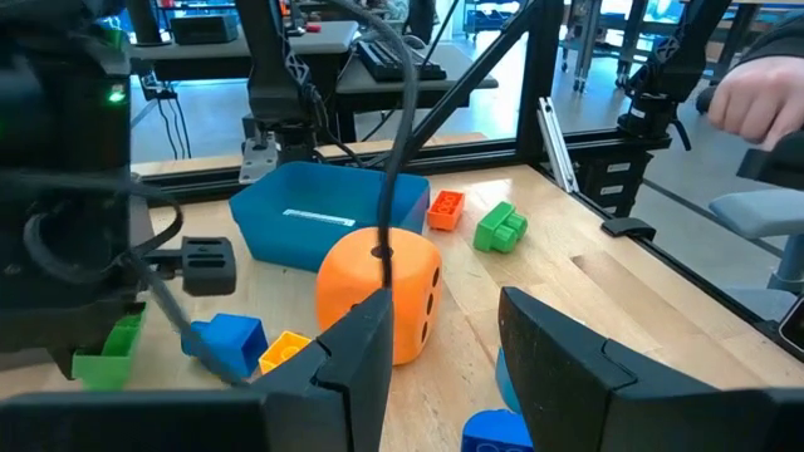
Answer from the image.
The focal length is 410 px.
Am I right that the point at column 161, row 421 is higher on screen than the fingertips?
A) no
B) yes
A

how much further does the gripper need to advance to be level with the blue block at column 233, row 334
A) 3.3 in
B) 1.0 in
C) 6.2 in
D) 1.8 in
C

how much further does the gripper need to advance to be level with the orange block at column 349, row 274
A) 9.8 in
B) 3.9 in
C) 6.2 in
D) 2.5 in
C

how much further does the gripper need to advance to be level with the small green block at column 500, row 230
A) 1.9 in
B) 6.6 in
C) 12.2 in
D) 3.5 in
C

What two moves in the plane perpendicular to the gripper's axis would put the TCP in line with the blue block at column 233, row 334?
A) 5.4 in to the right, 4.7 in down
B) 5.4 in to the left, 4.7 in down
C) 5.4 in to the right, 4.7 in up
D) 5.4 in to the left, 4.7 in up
B

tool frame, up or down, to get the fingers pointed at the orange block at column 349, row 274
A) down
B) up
A

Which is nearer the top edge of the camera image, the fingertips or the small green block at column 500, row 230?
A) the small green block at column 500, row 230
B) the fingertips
A

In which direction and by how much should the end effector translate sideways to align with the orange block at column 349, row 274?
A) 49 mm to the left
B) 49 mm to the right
A

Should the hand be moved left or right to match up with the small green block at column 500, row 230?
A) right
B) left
A

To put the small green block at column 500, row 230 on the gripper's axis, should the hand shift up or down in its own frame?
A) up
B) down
B

